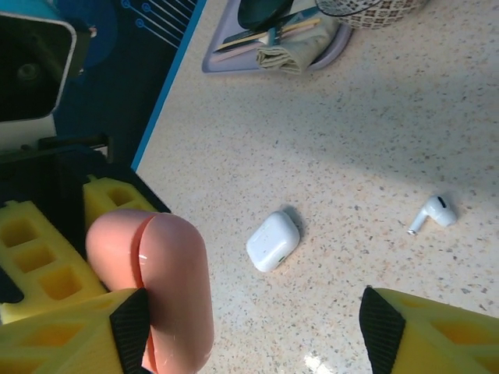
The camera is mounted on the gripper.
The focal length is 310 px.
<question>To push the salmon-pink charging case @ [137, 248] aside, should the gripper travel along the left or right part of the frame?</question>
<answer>Left.</answer>
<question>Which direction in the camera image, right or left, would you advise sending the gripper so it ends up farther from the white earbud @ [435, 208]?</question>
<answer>Left.</answer>
